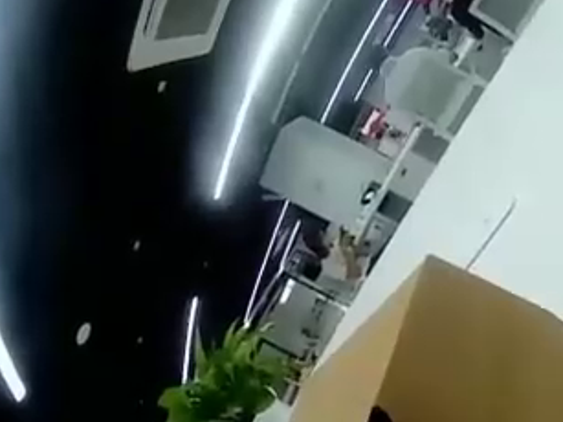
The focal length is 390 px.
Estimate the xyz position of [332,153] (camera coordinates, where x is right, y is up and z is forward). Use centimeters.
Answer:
(64.9, 75.8, 499.5)

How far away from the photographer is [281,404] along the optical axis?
736mm

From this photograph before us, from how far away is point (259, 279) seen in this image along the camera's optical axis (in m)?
5.439

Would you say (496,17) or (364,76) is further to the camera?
(364,76)

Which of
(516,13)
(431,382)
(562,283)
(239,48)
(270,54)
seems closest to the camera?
(431,382)

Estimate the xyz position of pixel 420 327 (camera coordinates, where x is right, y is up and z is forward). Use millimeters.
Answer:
(46, -39, 118)

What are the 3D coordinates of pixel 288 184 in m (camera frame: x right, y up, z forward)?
(0.093, 0.355, 5.192)

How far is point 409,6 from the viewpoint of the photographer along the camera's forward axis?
468.3cm

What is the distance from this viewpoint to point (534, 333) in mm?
121

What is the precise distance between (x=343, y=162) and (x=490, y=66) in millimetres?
2818

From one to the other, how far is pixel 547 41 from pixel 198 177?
11.760 feet

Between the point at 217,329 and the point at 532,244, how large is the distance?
17.621ft

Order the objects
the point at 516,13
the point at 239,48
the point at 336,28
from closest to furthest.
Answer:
1. the point at 516,13
2. the point at 239,48
3. the point at 336,28

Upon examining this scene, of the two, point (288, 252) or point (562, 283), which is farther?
point (288, 252)

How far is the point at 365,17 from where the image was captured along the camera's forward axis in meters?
4.898

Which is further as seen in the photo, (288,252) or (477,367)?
(288,252)

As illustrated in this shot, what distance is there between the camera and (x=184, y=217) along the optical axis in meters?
3.923

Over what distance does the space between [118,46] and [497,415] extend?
243.2 centimetres

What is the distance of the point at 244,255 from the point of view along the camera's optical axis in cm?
537.1

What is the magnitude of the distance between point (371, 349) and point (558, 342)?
80 millimetres

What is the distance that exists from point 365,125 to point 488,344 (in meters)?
5.280

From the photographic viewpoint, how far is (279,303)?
17.687ft

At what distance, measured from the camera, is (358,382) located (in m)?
0.134
